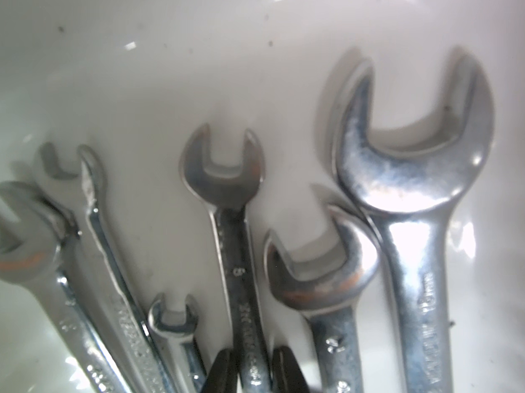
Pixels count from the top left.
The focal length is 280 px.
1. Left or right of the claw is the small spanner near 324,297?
right
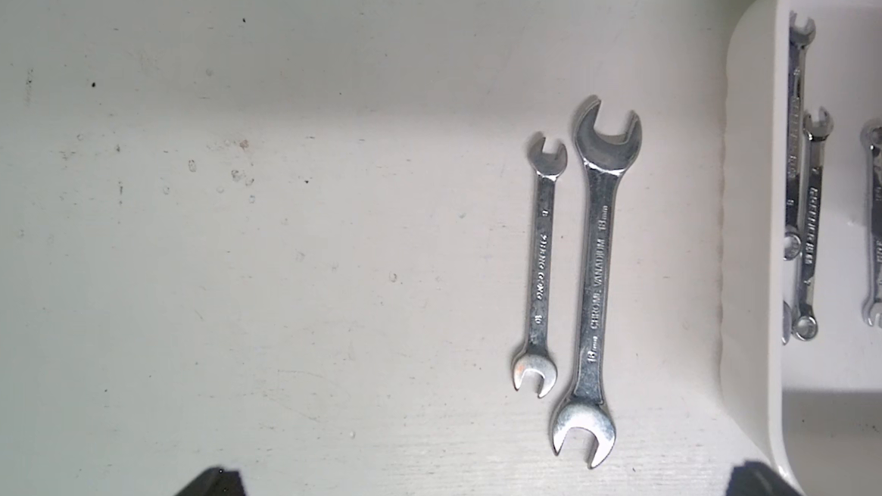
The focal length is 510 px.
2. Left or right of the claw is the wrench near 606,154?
right
